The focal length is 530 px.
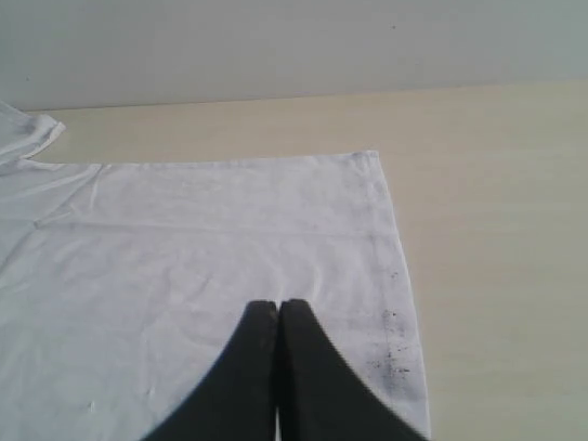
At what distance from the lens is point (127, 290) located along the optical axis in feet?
1.30

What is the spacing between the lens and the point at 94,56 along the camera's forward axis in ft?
2.13

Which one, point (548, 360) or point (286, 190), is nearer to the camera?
point (548, 360)

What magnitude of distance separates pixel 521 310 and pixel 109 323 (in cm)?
27.8

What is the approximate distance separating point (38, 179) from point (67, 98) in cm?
19.3

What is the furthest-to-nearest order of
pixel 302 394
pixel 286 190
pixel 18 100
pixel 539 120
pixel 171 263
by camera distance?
pixel 18 100 → pixel 539 120 → pixel 286 190 → pixel 171 263 → pixel 302 394

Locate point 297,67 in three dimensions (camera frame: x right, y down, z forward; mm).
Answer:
(4, -189, 653)

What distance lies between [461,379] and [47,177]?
0.44 m

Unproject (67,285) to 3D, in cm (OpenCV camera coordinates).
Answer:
(-17.1, 4.9, 40.2)

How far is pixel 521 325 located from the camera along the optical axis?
1.165ft

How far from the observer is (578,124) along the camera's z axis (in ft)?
1.88

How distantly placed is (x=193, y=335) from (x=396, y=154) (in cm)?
28.8

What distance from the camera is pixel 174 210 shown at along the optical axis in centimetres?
48.2

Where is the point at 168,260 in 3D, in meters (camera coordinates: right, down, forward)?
(-0.100, 0.032, 0.425)

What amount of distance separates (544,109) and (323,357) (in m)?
0.60

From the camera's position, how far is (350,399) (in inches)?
3.13

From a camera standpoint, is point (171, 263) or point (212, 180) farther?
point (212, 180)

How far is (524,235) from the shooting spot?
427mm

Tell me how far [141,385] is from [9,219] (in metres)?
0.24

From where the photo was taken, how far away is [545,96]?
63.0cm

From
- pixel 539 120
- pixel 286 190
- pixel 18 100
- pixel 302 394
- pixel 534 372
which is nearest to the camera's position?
pixel 302 394

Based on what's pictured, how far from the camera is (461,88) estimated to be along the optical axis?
0.67 meters

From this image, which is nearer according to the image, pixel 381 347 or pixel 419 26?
pixel 381 347
